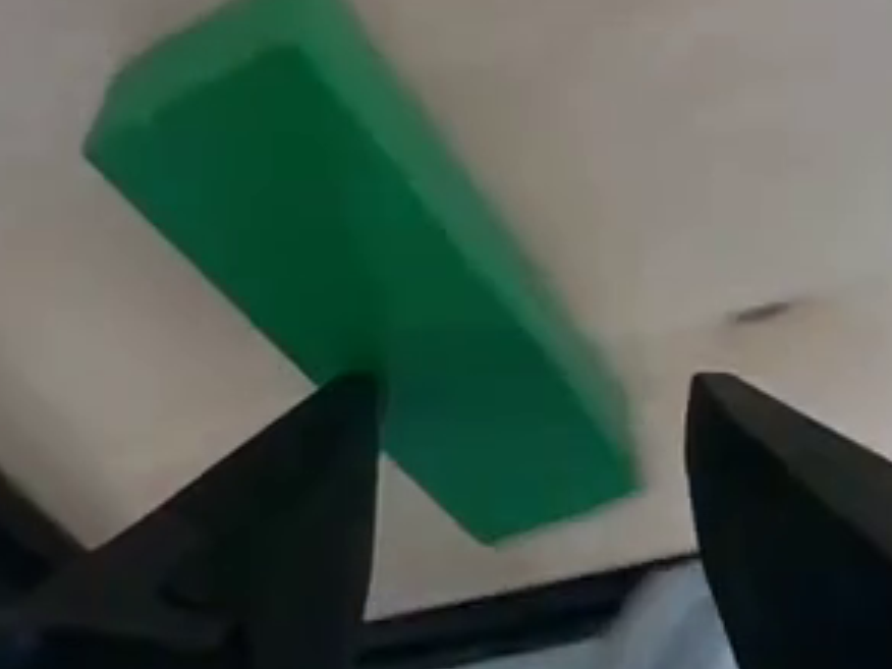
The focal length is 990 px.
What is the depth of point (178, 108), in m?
0.094
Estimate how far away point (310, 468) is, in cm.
8.0
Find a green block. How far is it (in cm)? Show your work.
Position in the image: (358, 255)
Opposite edges: (280, 349), (487, 202)
Size in pixels = sqrt((487 - 280)**2 + (349 - 202)**2) = 254 px
True size ~ 2.9 cm
Distance from the camera = focal length * true size / size in pixels = 990 * 2.9 / 254 = 11.3 cm
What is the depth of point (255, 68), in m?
0.091
